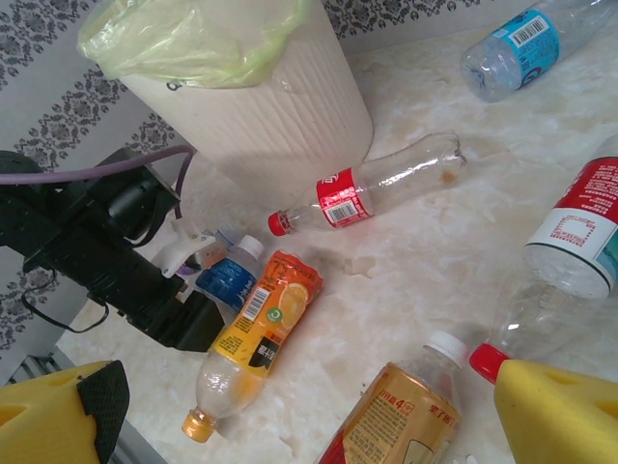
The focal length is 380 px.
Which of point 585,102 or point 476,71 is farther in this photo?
point 476,71

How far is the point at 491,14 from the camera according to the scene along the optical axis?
542 mm

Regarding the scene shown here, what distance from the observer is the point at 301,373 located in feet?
1.271

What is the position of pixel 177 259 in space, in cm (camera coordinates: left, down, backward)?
(13.6, 2.4, -39.2)

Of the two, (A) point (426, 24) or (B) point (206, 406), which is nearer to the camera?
(B) point (206, 406)

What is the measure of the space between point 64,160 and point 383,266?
24.91 inches

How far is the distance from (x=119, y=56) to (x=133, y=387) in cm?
40.3

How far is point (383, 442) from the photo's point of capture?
0.252m

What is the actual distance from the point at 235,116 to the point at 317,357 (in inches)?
10.49

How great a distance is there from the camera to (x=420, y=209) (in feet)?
1.413

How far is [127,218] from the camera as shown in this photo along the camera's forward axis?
33.6 centimetres

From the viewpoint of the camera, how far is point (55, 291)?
2.350 feet

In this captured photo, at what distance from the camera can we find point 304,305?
403 millimetres

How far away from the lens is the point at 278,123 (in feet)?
1.381

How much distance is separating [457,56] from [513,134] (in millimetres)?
199

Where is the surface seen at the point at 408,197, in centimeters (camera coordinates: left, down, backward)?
(-11.5, -4.4, -43.7)

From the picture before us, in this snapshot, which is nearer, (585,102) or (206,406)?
(206,406)
